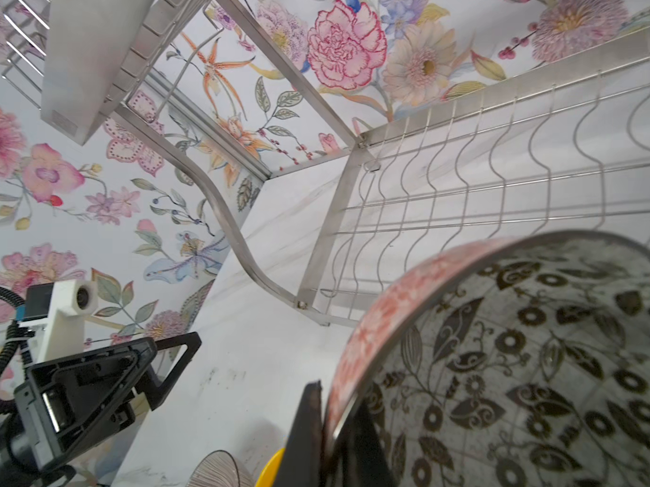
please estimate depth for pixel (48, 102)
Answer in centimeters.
20.3 centimeters

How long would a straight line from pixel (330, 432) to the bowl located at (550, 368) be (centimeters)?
9.3 centimeters

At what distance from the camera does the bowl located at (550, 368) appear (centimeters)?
11.8 centimeters

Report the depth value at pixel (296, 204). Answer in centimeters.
68.7 centimeters

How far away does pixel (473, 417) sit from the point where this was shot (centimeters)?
12.3 centimeters

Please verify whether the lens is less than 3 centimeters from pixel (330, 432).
No

